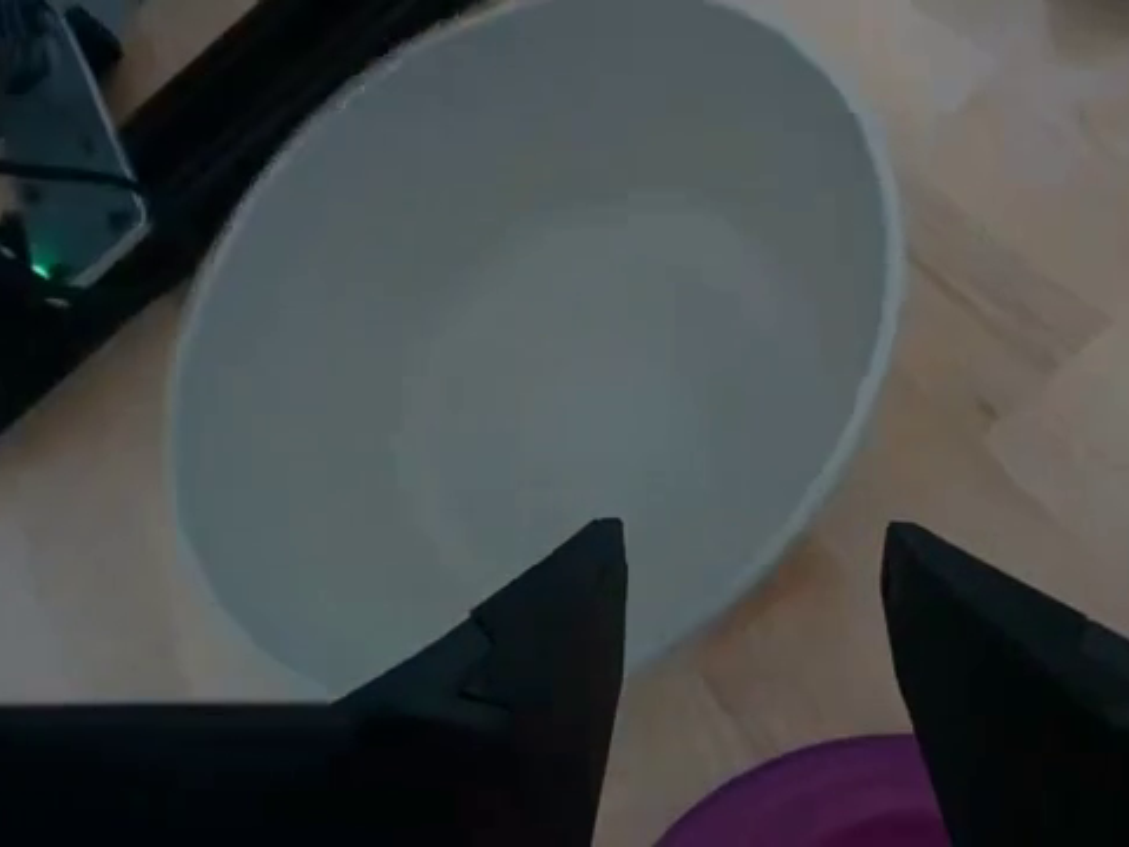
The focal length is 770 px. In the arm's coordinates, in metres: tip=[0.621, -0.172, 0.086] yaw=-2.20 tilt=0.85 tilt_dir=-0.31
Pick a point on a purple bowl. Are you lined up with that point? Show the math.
Purple bowl: at (840, 796)
Where the gripper would land if lowered vertically: (834, 646)
Offset right in the image ~ -0.001 m
Offset up in the image ~ -0.032 m
Image right, in the arm's axes = (cos(yaw), sin(yaw)) = (cos(-2.20), sin(-2.20)) = (-0.589, -0.808)
Image up, in the arm's axes = (-sin(yaw), cos(yaw)) = (0.808, -0.589)
Move = offset right * image right + offset up * image up = -0.001 * (-0.589, -0.808) + (-0.032) * (0.808, -0.589) = (-0.025, 0.020) m
New position = tip + move = (0.621, -0.172) + (-0.025, 0.020) = (0.596, -0.152) m
Length of the move = sqrt((-0.025)**2 + 0.020**2) = 0.032 m
Lined up (within 0.02 m)? 0.032 >= 0.02, so no
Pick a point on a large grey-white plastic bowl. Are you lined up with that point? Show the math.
Large grey-white plastic bowl: at (542, 318)
Where the gripper would land if lowered vertically: (834, 646)
Offset right in the image ~ -0.083 m
Offset up in the image ~ 0.103 m
Image right, in the arm's axes = (cos(yaw), sin(yaw)) = (cos(-2.20), sin(-2.20)) = (-0.589, -0.808)
Image up, in the arm's axes = (-sin(yaw), cos(yaw)) = (0.808, -0.589)
Move = offset right * image right + offset up * image up = -0.083 * (-0.589, -0.808) + 0.103 * (0.808, -0.589) = (0.132, 0.006) m
New position = tip + move = (0.621, -0.172) + (0.132, 0.006) = (0.753, -0.166) m
Length of the move = sqrt(0.132**2 + 0.006**2) = 0.132 m
Lined up (within 0.02 m)? 0.132 >= 0.02, so no
